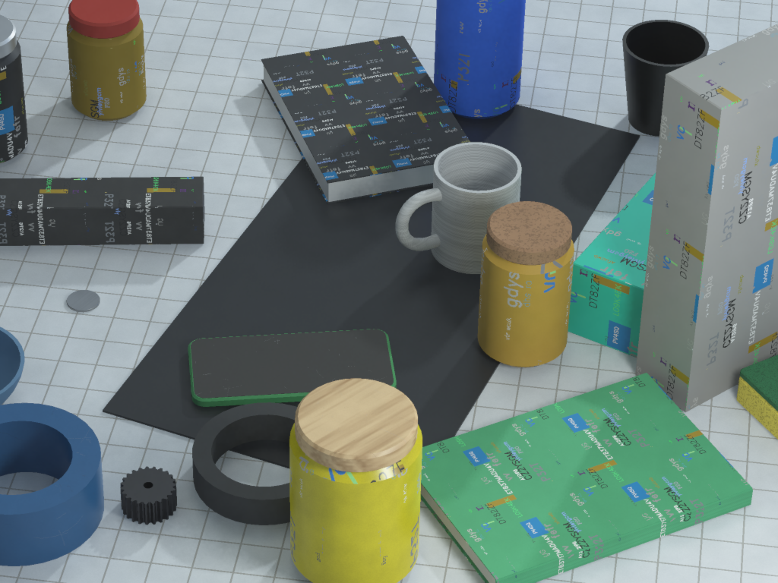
Estimate how far the phone @ <284, 365> lies from the jar @ <355, 483> in the physical scene. (in meters) 0.26
How far is pixel <757, 115> from me, looking through this camera in meters? 1.76
Could you check if the jar @ <355, 483> is closer to the camera than 1 meter? No.
I'd like the distance from the camera to the phone @ <284, 365>. (in meters) 1.91
